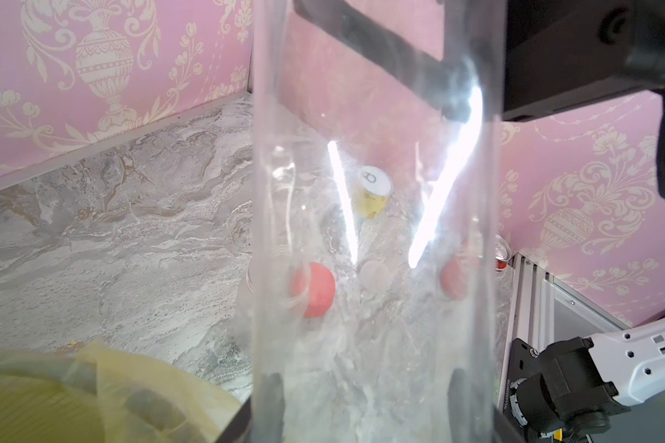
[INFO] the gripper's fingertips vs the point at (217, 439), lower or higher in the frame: higher
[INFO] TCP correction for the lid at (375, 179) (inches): right: 0.1 / up: 2.5
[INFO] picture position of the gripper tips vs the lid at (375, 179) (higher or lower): lower
